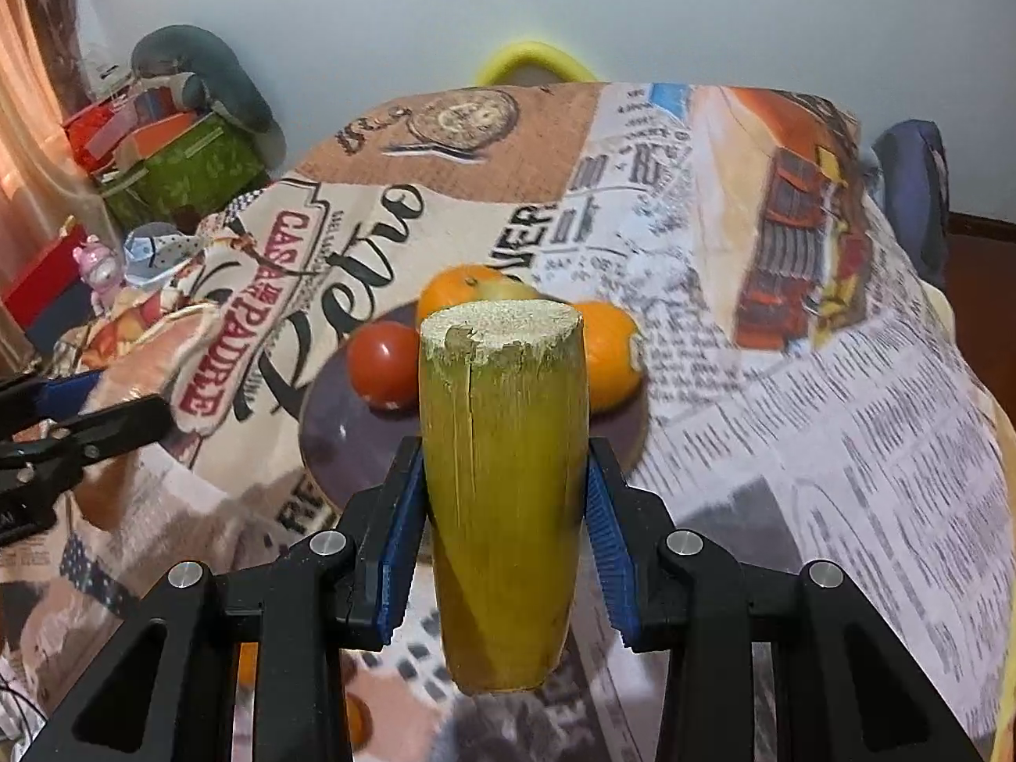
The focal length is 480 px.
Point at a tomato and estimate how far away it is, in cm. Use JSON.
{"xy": [381, 355], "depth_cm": 25.8}
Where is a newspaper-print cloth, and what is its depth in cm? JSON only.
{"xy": [820, 418], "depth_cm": 21.8}
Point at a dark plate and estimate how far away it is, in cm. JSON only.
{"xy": [347, 439], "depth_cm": 26.0}
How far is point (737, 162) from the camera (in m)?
0.364
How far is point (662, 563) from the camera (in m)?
0.072
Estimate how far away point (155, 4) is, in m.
1.094
